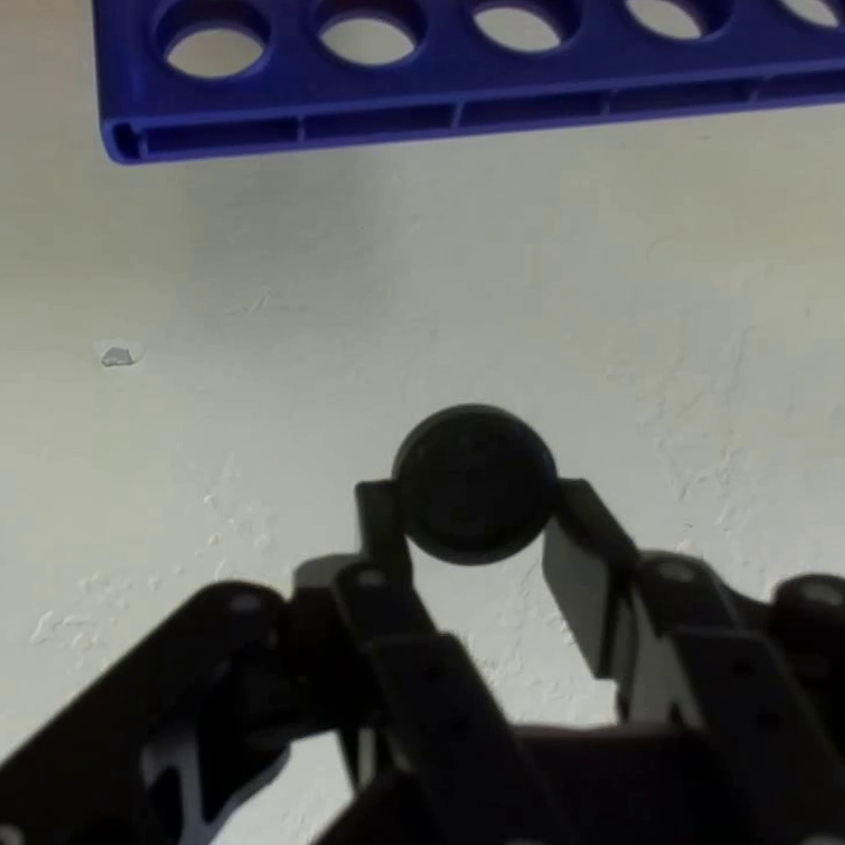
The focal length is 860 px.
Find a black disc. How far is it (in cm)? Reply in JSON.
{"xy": [475, 471], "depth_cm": 15.7}
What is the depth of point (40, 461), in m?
0.345
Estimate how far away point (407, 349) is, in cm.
37.6
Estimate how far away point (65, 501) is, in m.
0.342
